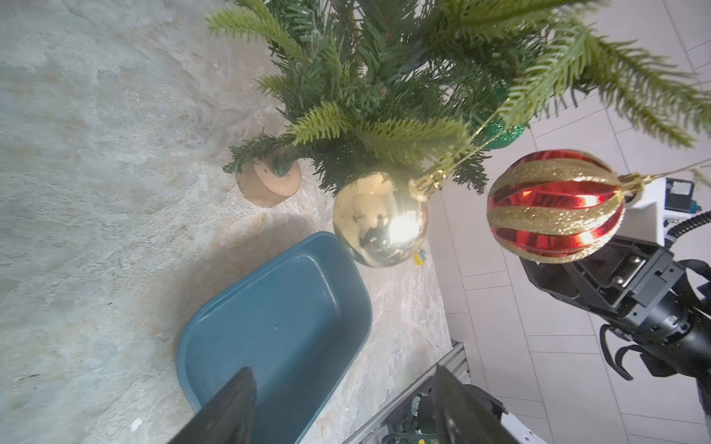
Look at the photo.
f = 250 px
Q: Work out how much the end effector should move sideways and vertically to point at the gold ball at (379, 208).
A) 0.017 m to the right, then 0.039 m down
B) 0.017 m to the right, then 0.039 m up
A: B
Q: What's the remaining forward stroke to the gold ball at (379, 208)?
A) 0.123 m
B) 0.061 m
A: B
Q: Give me the side offset to the dark teal tray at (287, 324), measured from the fingertips.
A) 0.080 m to the left
B) 0.080 m to the right
A: A
